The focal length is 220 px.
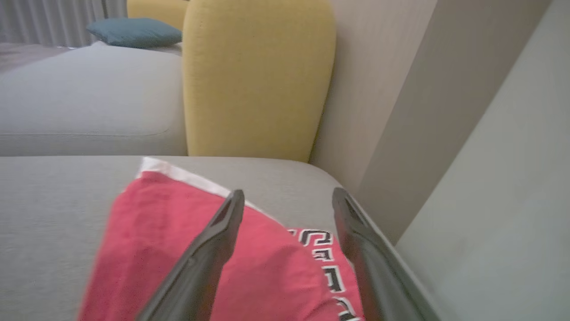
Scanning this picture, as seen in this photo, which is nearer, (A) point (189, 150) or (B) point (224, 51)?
(B) point (224, 51)

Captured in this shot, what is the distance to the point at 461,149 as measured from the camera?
18.65 inches

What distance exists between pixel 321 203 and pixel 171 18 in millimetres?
2681

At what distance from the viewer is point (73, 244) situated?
7.60 inches

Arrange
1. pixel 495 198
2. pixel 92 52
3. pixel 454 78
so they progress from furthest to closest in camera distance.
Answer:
pixel 92 52 > pixel 495 198 > pixel 454 78

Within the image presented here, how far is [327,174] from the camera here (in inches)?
17.89

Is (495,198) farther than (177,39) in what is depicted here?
No

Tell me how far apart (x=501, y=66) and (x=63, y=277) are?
667 millimetres

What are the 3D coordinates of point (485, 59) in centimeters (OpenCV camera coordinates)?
(33.8, -20.1, 35.3)

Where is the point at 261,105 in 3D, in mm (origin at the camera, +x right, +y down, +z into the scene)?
(-49, -150, 451)

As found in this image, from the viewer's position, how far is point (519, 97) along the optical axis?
37.1 centimetres

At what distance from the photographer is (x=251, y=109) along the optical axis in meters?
0.450

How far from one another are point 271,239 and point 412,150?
15.16 inches

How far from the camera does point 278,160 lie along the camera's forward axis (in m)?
0.465

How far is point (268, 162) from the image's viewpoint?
17.32 inches

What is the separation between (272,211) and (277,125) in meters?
0.256

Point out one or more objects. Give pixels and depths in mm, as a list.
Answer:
- garment (153, 238): 119 mm
- pale wall (499, 187): 402 mm

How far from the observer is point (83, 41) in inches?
102.90
